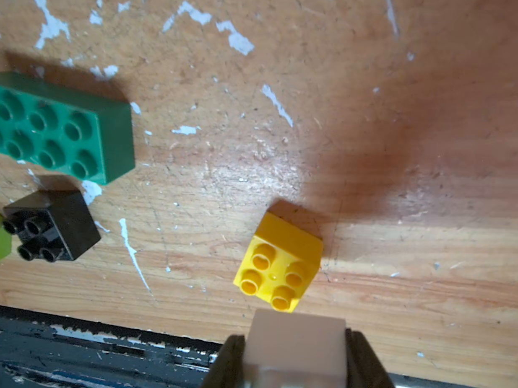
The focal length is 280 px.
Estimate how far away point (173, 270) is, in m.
0.169
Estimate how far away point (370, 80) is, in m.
0.104
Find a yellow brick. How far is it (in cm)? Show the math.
Location: (279, 266)
Opposite edges: (261, 299), (298, 228)
Size in pixels = sqrt((298 - 261)^2 + (299 - 228)^2) = 80 px
Physical size: about 3.6 cm
Depth = focal length * physical size / size in pixels = 280 * 3.6 / 80 = 12.6 cm
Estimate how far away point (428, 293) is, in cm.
13.8
